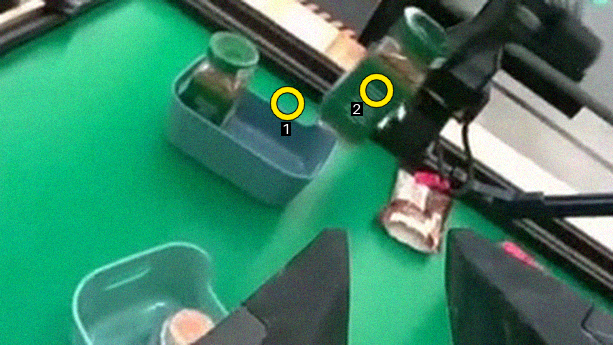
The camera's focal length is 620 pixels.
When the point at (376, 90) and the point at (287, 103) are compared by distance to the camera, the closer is the point at (376, 90).
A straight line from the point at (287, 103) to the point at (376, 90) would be 0.28 m long.
